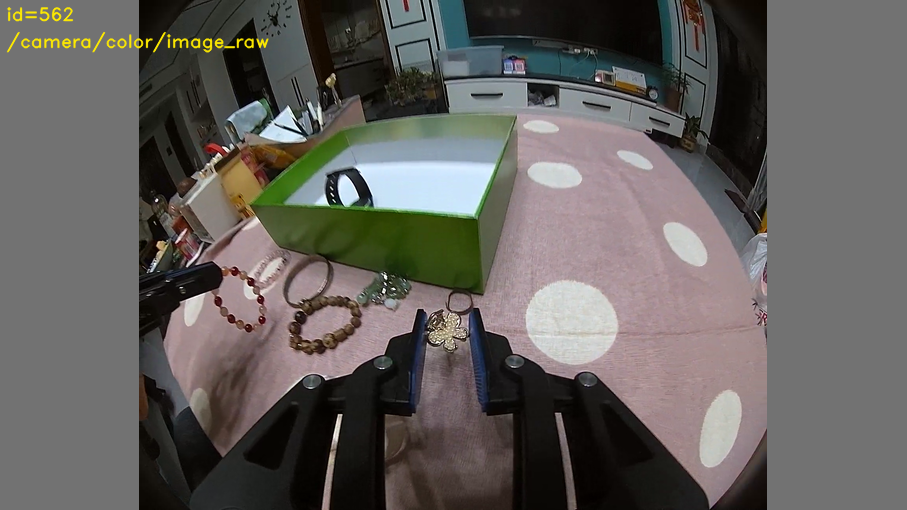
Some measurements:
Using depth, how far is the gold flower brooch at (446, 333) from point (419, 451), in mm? 80 mm.
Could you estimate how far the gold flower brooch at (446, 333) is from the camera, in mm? 118 mm.
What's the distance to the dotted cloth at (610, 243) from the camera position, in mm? 193 mm.
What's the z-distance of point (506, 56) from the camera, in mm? 1354 mm.
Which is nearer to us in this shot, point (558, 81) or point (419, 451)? Point (419, 451).
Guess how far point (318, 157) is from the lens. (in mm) 301 mm.
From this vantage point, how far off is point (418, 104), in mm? 1558 mm.
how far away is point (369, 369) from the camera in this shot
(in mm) 71 mm.
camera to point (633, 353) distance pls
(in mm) 124 mm.
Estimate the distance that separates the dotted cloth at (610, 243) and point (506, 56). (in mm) 1932 mm.
